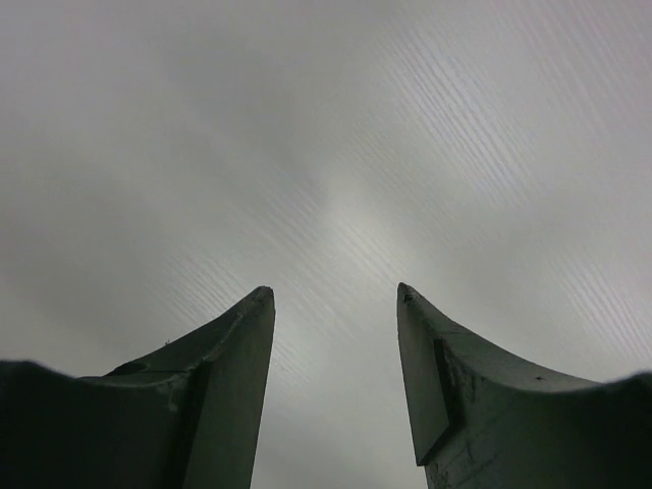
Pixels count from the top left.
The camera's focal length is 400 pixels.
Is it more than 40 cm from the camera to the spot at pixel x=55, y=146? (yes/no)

No

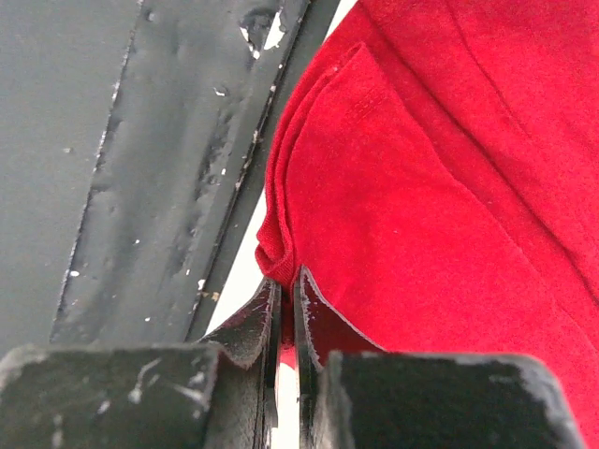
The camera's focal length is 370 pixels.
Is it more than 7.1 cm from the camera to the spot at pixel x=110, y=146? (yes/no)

Yes

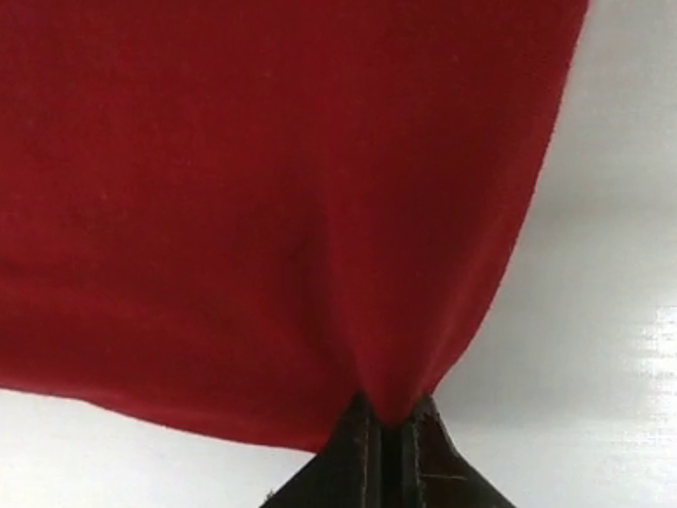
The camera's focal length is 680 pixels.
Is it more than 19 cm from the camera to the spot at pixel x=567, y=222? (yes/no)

No

